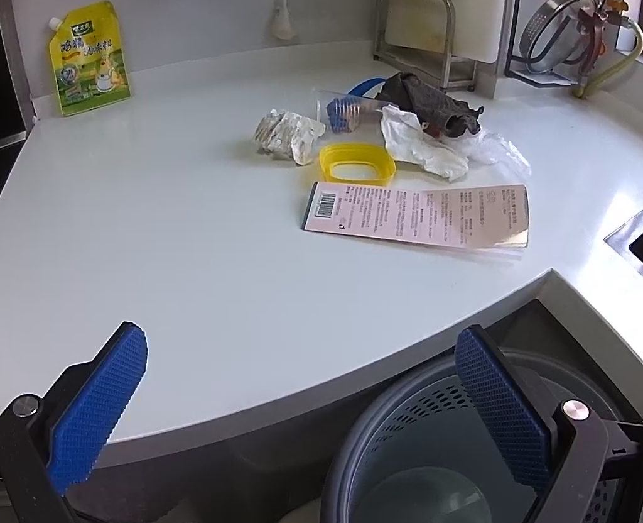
Input: What distance separates the spot at (166, 499) from the spot at (14, 127)?
[A] 399 millimetres
[B] 566 millimetres
Output: [B]
Input: What distance separates the white corner counter seen at (175, 251) from the bin seen at (415, 508)?
[A] 426 millimetres
[B] 94 millimetres
[C] 258 millimetres
[D] 156 millimetres
Output: [A]
Input: What distance separates the blue cap seen at (352, 109) from the barcode seen at (326, 204)?
[A] 168 millimetres
[B] 82 millimetres
[C] 19 millimetres
[D] 40 millimetres
Output: [A]
Input: What distance separates the yellow-green spouted refill pouch seen at (88, 58) from the spot at (223, 388)?
[A] 2756 millimetres
[B] 1256 millimetres
[C] 6047 millimetres
[D] 573 millimetres
Output: [D]
Input: What distance separates the spot at (341, 183) from the spot at (232, 415)?
[A] 122 millimetres
[B] 217 millimetres
Output: [B]
Input: What distance separates the spot at (197, 7) from the spot at (149, 91)?
[A] 473 millimetres
[B] 283 millimetres
[C] 791 millimetres
[D] 169 millimetres
Output: [D]
Input: Work out which of the blue cap seen at (352, 109) and the white corner counter seen at (175, 251) is closer to the camera.
[A] the blue cap
[B] the white corner counter
Output: [B]
